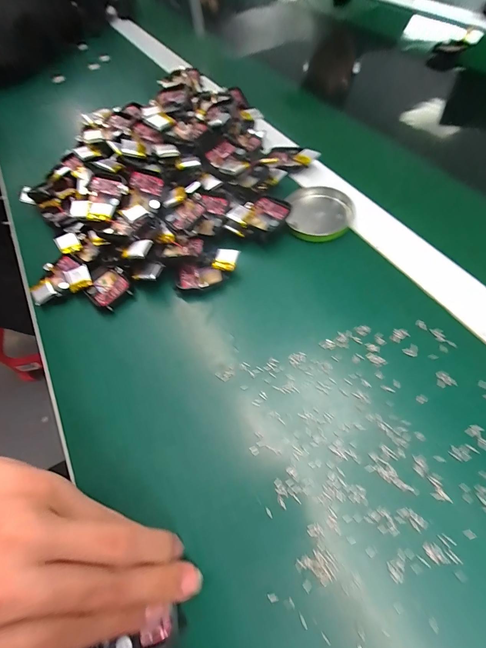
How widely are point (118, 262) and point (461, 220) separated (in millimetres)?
924

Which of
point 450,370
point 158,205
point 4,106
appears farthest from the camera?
point 4,106

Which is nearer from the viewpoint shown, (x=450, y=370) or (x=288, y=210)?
(x=450, y=370)

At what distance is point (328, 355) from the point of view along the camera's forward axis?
218 millimetres

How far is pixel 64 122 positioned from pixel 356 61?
115.8 cm

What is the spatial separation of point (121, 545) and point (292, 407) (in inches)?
4.80

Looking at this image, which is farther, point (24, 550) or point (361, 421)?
point (361, 421)

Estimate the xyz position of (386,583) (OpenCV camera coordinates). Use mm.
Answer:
(76, 138, 153)

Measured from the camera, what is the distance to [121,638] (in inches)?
5.71

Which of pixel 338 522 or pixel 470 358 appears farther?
pixel 470 358

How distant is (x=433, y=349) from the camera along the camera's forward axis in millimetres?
211

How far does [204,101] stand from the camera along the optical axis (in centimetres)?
32.7

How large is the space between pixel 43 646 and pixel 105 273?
0.796 feet

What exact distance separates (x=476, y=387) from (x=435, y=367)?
0.03 meters

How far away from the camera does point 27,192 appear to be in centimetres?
31.5

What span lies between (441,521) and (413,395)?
71 mm

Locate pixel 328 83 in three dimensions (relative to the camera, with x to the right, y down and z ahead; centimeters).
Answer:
(35.2, -99.3, 119.7)

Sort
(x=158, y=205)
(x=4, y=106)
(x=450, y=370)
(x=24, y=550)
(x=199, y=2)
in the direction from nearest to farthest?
(x=24, y=550), (x=450, y=370), (x=158, y=205), (x=4, y=106), (x=199, y=2)

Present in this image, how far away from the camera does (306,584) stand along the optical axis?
0.513 feet

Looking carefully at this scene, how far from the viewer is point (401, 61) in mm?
1135

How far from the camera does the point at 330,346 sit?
0.726ft

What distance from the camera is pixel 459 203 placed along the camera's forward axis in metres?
0.77

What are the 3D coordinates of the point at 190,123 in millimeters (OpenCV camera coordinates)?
(-51, -193, 279)
